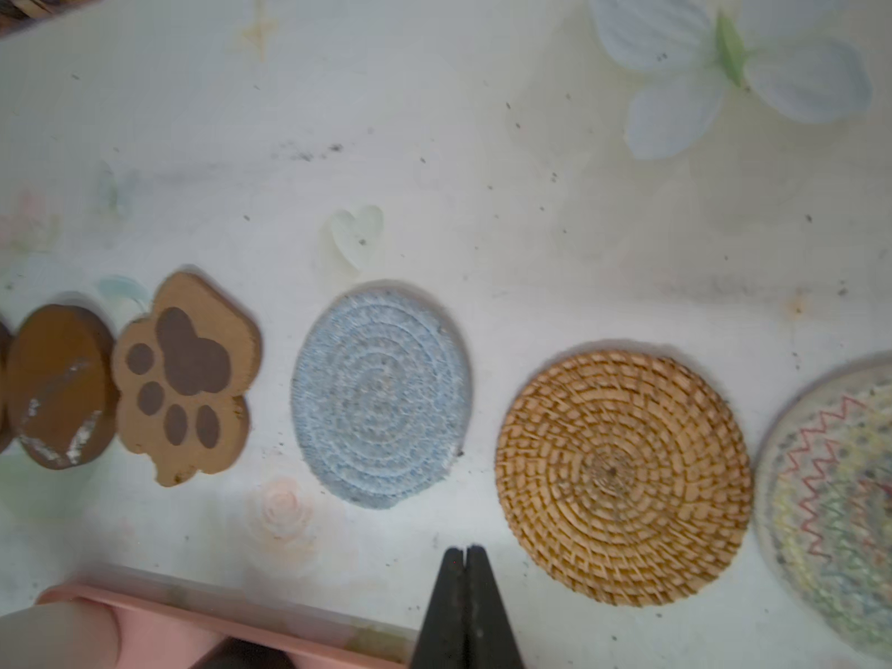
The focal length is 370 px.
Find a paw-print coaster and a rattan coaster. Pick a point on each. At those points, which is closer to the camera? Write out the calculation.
Paw-print coaster: at (186, 354), depth ≈ 23.6 cm
Rattan coaster: at (625, 486), depth ≈ 16.7 cm
Comparison: 16.7 < 23.6
Closer to the camera: rattan coaster
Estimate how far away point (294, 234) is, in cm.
22.0
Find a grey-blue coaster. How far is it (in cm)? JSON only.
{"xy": [383, 372], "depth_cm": 19.8}
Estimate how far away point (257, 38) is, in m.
0.227
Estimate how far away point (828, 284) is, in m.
0.149
